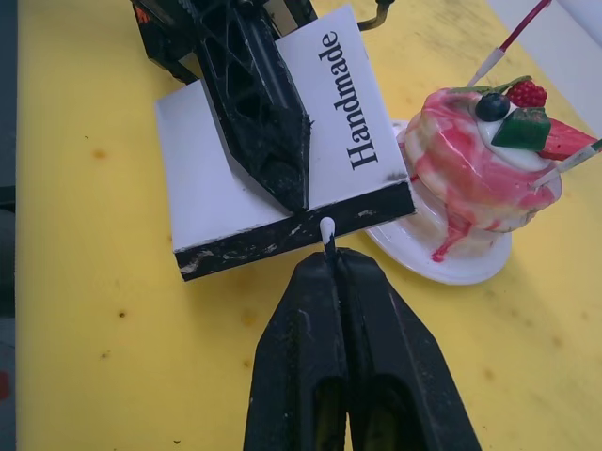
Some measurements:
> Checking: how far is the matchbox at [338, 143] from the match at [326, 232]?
About 2.8 centimetres.
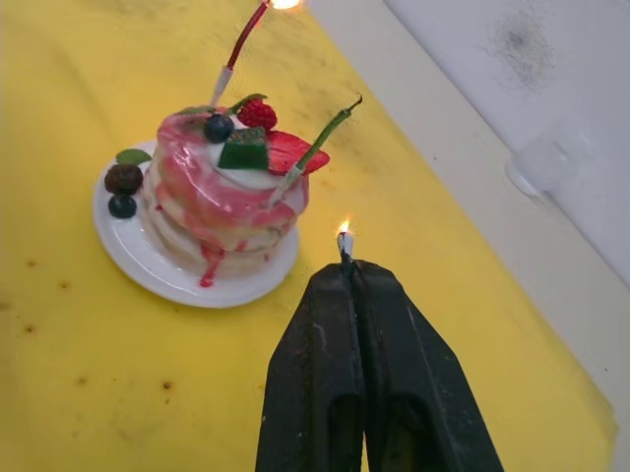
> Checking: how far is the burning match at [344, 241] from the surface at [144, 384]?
About 13.4 centimetres.
